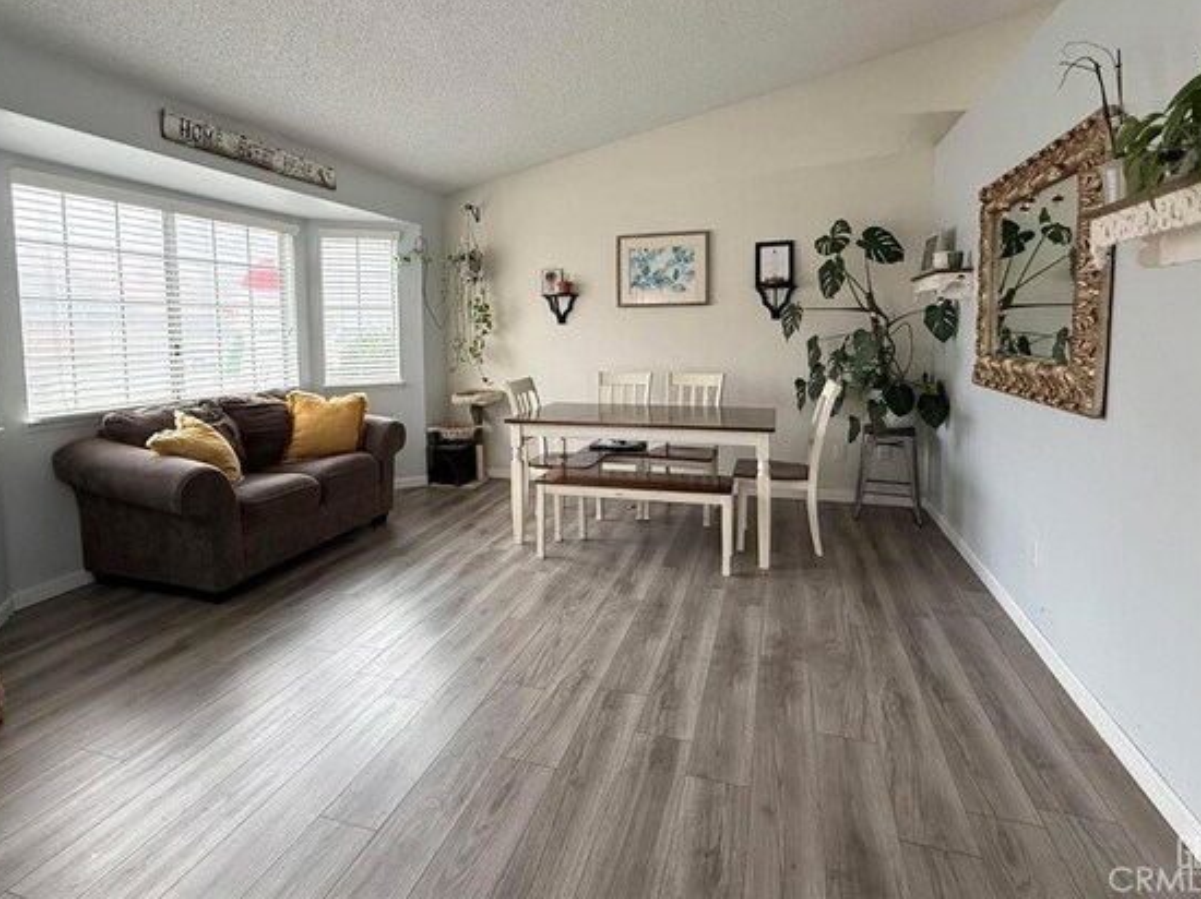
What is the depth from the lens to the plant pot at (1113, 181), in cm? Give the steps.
Edge pixels: (1111, 158), (1114, 203)
True size across the line of sight: about 11.8 cm
Apparent size = sqrt((1114 - 1111)^2 + (203 - 158)^2) = 45 px
Focal length: about 630 px
Distance from the camera = focal length * true size / apparent size = 630 * 11.8 / 45 = 165.2 cm
